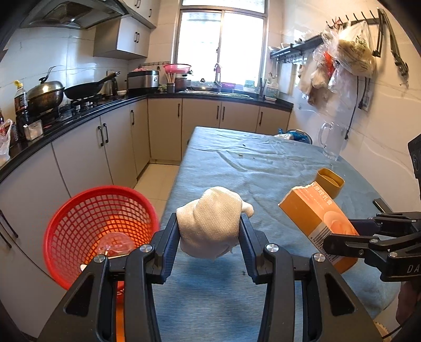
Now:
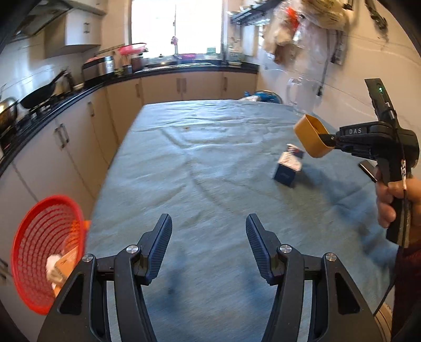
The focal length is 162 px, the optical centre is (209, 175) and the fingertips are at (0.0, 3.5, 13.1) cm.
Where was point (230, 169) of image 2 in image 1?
[279, 193]
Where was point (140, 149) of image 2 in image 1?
[203, 165]
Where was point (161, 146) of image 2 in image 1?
[221, 166]
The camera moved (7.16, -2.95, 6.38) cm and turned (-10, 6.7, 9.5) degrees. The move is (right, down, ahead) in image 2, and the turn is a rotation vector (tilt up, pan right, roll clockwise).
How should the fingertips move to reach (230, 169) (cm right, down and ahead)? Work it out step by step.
Same point in image 1: (279, 193)
Lens distortion: too large to triangulate
Estimated depth ≈ 26.1 cm
Right of the camera = (x − centre x) × depth ÷ focal length = (230 − 209) × 26.1 ÷ 162 = 3.4 cm
Down from the camera = (y − centre y) × depth ÷ focal length = (169 − 175) × 26.1 ÷ 162 = -1.0 cm
From the fingertips = (right, down, depth) − fingertips = (3.4, -1.0, 26.1) − (0.0, 3.5, 13.1) = (3.4, -4.5, 13.0) cm
If I closed now, would that point be between the fingertips? no
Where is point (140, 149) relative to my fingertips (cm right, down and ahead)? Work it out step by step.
Same point in image 1: (203, 165)
Lens distortion: too large to triangulate
Estimated depth ≈ 29.7 cm
Right of the camera ≈ -13.6 cm
Down from the camera ≈ -5.1 cm
From the fingertips = (right, down, depth) − fingertips = (-13.6, -5.1, 29.7) − (0.0, 3.5, 13.1) = (-13.6, -8.6, 16.6) cm
If I closed now, would that point be between the fingertips? no
